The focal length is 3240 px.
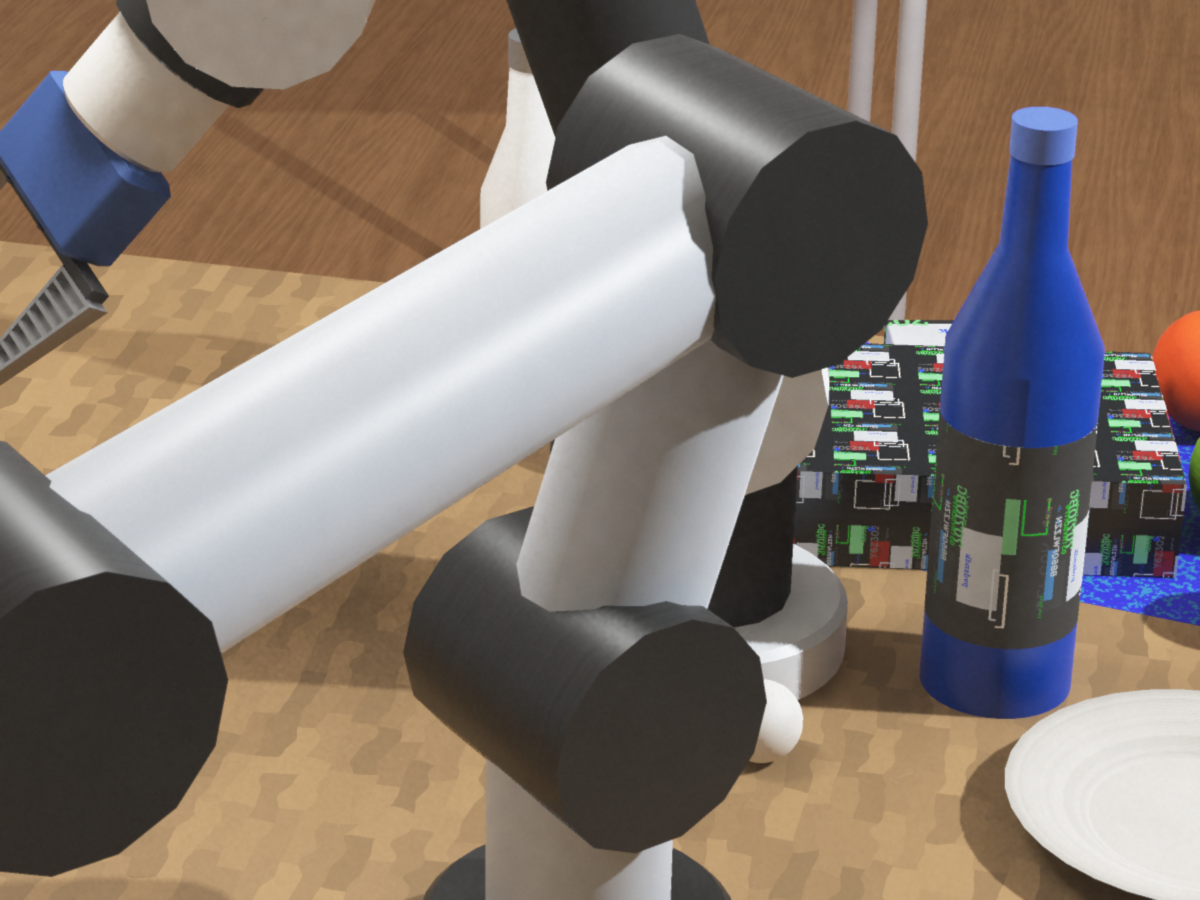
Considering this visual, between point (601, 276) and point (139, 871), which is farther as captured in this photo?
point (139, 871)

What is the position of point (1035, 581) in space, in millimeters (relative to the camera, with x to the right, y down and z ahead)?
(210, 63, 1562)

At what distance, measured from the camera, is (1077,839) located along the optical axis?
4.868ft

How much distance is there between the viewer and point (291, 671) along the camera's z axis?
162.2 centimetres

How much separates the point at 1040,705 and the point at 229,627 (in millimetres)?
641

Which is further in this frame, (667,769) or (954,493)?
(954,493)

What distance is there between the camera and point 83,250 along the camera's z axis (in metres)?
1.550

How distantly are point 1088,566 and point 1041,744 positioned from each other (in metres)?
0.200

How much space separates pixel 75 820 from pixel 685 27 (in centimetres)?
60.4

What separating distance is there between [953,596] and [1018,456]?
87mm

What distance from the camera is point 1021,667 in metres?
1.584

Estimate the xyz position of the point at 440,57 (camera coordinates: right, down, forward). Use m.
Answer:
(-0.212, -0.521, 4.303)

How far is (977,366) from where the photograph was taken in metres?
1.520

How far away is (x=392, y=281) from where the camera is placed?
1161mm

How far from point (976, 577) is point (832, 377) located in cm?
26.4

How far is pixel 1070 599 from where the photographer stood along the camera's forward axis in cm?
158.2

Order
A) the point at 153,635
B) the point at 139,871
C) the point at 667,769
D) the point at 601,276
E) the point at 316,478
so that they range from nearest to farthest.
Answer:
the point at 153,635 < the point at 316,478 < the point at 601,276 < the point at 667,769 < the point at 139,871

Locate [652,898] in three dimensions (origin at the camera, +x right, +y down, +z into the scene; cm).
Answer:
(2.2, 18.7, 135.1)

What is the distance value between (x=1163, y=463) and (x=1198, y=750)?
20.8 cm

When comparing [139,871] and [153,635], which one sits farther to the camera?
[139,871]

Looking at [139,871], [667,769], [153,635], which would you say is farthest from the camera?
[139,871]

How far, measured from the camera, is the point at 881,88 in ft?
13.892

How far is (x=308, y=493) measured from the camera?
1070 millimetres
